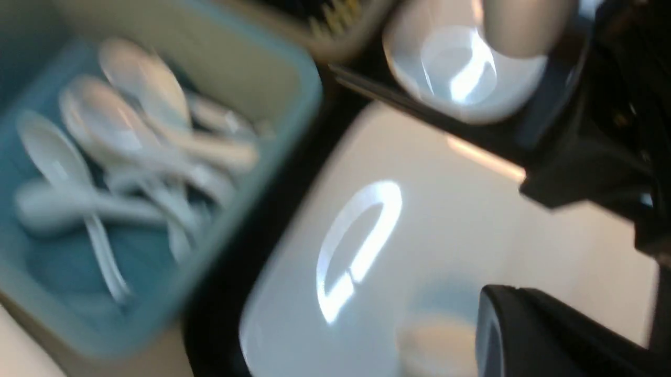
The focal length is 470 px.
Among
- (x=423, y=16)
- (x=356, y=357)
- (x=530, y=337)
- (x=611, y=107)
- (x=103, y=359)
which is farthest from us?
(x=423, y=16)

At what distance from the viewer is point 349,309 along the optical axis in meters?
0.34

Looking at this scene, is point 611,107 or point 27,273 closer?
point 611,107

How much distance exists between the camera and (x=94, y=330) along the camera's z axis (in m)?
0.26

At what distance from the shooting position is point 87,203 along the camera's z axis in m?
0.36

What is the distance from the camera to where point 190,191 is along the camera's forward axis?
1.244 ft

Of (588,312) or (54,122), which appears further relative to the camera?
(54,122)

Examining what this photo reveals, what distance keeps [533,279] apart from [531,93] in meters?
0.17

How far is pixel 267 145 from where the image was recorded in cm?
30.3

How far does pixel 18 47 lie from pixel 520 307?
0.48 m

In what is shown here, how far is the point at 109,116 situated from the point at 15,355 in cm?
17.9

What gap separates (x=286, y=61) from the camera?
1.096ft

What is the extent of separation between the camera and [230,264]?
350 millimetres

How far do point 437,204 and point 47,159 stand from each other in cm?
31.3

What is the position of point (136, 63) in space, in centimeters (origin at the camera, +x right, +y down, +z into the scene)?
(-17.3, -11.4, 41.0)

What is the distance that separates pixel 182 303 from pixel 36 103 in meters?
0.29

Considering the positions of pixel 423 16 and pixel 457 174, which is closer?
pixel 457 174

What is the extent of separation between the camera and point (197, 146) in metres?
0.38

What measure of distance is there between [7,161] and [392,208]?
1.092ft

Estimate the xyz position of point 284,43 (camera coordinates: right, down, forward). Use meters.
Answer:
(-0.037, -0.107, 0.337)

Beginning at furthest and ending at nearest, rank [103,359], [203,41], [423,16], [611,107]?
[423,16] → [203,41] → [103,359] → [611,107]

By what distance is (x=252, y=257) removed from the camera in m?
0.35

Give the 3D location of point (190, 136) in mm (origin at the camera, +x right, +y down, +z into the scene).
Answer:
(-121, -47, 390)
